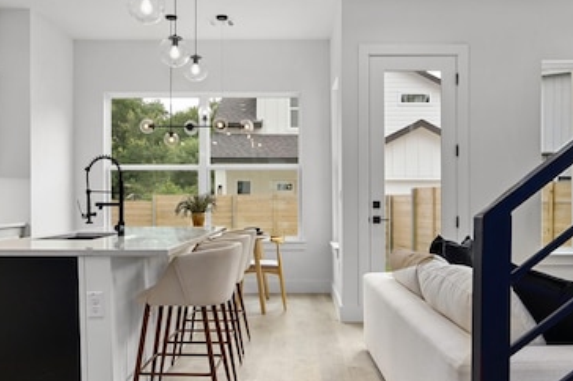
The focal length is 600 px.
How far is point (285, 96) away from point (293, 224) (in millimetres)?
1519

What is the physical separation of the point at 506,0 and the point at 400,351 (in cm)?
396

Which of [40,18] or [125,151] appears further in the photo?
[125,151]

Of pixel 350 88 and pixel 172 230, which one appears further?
pixel 350 88

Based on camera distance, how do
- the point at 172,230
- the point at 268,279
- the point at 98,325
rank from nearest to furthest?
the point at 98,325
the point at 172,230
the point at 268,279

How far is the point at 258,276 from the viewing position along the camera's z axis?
588 centimetres

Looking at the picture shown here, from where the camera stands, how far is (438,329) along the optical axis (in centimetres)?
243

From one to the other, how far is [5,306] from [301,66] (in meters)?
4.98

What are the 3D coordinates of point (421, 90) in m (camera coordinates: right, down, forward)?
(1.23, -0.91, 5.50)

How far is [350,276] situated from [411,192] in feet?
3.09

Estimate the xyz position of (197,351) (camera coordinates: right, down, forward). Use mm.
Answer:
(-635, 1155, 4257)

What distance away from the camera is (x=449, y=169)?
18.0 feet

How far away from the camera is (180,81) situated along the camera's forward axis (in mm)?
7113

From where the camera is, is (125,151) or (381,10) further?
(125,151)

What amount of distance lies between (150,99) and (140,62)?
17.7 inches

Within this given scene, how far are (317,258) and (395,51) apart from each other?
8.78 ft

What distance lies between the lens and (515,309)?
84.3 inches

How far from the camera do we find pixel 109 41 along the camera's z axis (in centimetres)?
711

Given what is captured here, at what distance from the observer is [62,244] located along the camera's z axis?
301cm

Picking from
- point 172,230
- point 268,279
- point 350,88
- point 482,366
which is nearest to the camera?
point 482,366

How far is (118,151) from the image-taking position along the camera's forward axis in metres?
7.29

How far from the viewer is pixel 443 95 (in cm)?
549

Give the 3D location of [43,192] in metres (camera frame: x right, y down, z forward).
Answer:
(-2.48, 0.03, 6.14)
